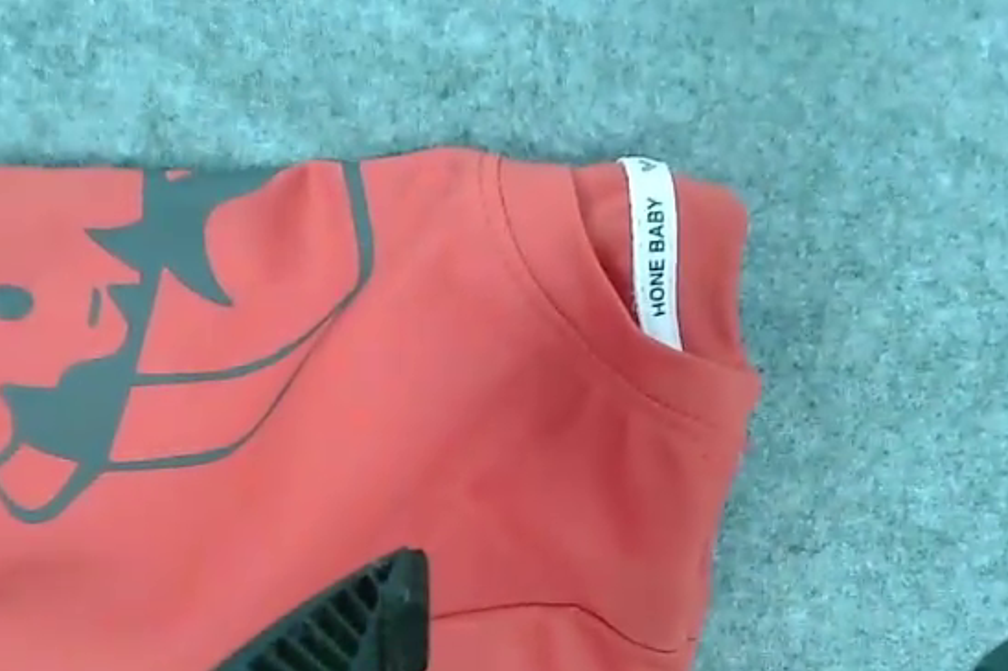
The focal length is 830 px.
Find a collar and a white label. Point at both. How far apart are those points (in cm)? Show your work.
Collar: pixel (615, 350), depth: about 18.9 cm
White label: pixel (653, 247), depth: about 18.6 cm
Difference in the image plane: about 2.4 cm
Depth difference = 18.9 - 18.6 = 0.3 cm
Total distance = sqrt(difference in the image plane^2 + depth difference^2) = sqrt(2.4^2 + 0.3^2) = 2.4 cm
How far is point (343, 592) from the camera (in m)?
0.118
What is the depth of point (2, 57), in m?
0.195
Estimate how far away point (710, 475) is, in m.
0.201
